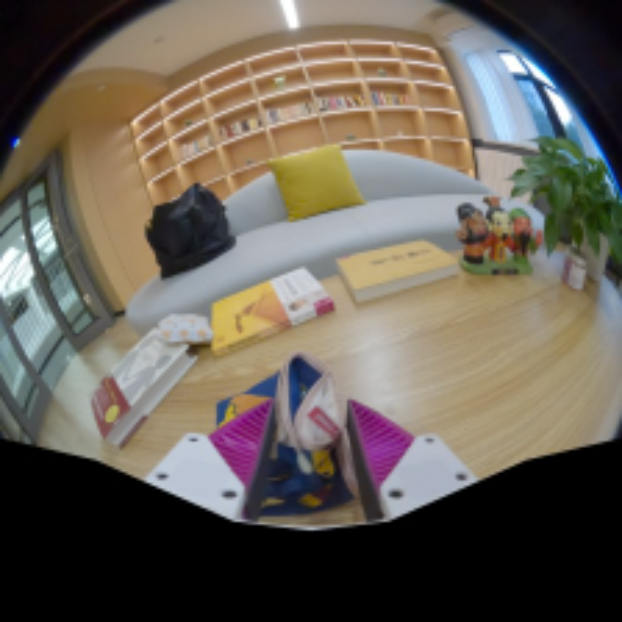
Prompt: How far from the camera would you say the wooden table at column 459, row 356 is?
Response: 24.5cm

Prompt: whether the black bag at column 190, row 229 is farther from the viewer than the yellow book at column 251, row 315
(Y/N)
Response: Y

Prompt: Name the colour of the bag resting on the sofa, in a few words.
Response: Black

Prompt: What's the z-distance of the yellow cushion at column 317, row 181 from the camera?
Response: 109.4cm

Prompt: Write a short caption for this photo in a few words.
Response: Gripper holding a pouch above a wooden table

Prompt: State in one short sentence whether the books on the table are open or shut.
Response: The books on the table are shut.

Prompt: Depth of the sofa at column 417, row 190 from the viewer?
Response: 116.9cm

